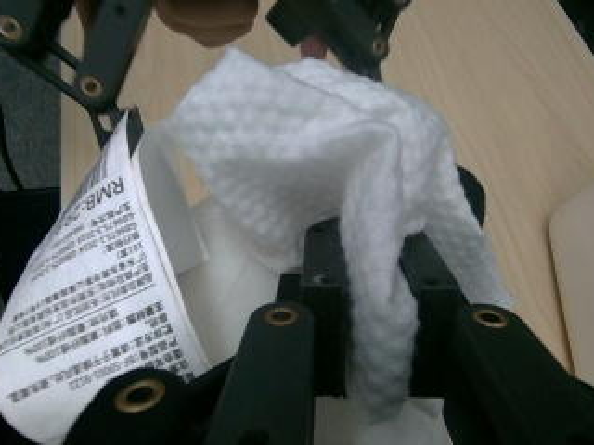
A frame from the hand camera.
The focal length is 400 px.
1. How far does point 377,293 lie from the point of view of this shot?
Around 7.5 cm.
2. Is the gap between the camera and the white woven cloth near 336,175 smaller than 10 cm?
Yep.
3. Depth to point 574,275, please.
Around 31.5 cm.
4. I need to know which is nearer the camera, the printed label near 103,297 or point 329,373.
Point 329,373.
